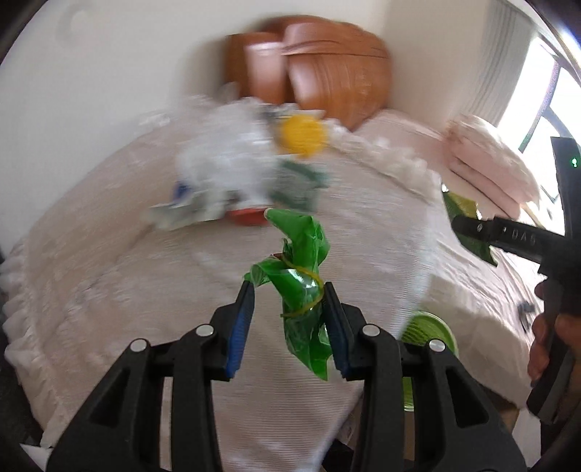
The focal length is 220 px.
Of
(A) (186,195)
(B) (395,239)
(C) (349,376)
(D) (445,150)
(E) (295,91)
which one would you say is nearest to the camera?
(C) (349,376)

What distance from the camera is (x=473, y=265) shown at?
2.076 feet

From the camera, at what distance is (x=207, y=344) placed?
0.070 metres

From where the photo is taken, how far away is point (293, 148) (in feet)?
1.119

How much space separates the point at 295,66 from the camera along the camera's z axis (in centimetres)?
51.9

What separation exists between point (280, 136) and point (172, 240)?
0.250 meters

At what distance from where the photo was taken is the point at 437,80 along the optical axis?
1.071 metres

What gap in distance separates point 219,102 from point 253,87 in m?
0.102

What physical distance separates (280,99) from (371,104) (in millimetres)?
845

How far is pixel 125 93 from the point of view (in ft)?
1.013

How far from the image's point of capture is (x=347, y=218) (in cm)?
28.0

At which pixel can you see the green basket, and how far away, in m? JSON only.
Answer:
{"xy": [432, 330], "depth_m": 0.499}

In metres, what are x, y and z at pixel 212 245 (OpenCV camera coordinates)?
(-0.082, 0.011, 0.240)

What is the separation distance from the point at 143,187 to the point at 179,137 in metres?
0.152

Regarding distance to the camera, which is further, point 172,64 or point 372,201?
point 172,64

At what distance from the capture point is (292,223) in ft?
0.397

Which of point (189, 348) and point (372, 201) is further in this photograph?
point (372, 201)

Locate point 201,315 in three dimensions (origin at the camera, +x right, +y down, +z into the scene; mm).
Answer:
(-81, 76, 193)

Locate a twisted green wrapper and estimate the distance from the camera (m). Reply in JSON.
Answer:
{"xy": [301, 283], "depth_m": 0.107}

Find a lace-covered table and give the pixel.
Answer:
(145, 291)
